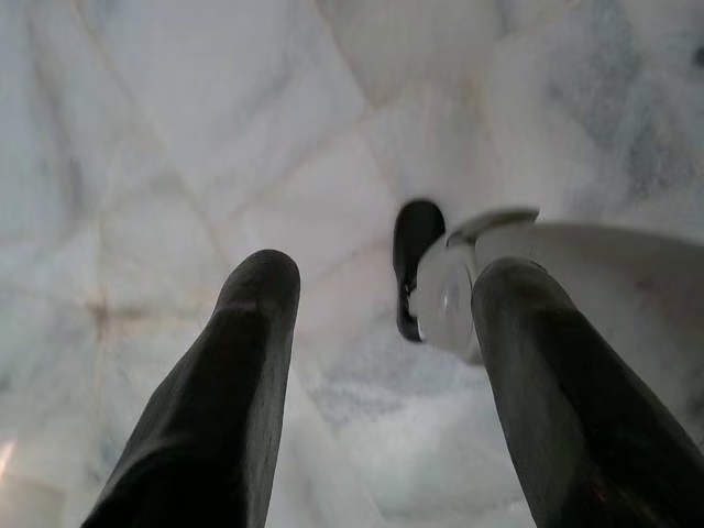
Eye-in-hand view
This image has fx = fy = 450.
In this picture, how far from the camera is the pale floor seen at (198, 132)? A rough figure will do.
63 cm

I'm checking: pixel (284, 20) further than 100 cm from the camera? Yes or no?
No

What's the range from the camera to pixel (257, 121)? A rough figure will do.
62 cm

